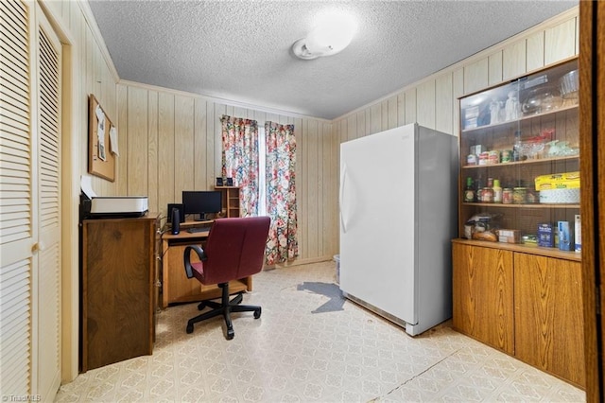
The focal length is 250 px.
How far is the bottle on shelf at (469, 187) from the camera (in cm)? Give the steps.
Opposite edges: (469, 176), (469, 202)
Physical size ≈ 22.3 cm
Apparent size = 202 − 176 = 26 px
Depth = focal length × physical size ÷ apparent size = 250 × 22.3 ÷ 26 = 214.4 cm
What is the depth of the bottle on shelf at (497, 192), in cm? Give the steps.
Opposite edges: (497, 179), (497, 202)
Physical size ≈ 19.1 cm
Apparent size = 202 − 179 = 23 px
Depth = focal length × physical size ÷ apparent size = 250 × 19.1 ÷ 23 = 207.6 cm
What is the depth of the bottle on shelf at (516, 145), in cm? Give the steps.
Opposite edges: (518, 130), (515, 161)
Physical size ≈ 23.9 cm
Apparent size = √((518 − 515)² + (161 − 130)²) = 31 px
Depth = focal length × physical size ÷ apparent size = 250 × 23.9 ÷ 31 = 192.7 cm
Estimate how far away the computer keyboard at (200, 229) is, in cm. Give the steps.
Opposite edges: (187, 230), (210, 227)
Physical size ≈ 26.7 cm
Apparent size = √((210 − 187)² + (230 − 227)²) = 23 px
Depth = focal length × physical size ÷ apparent size = 250 × 26.7 ÷ 23 = 290.2 cm
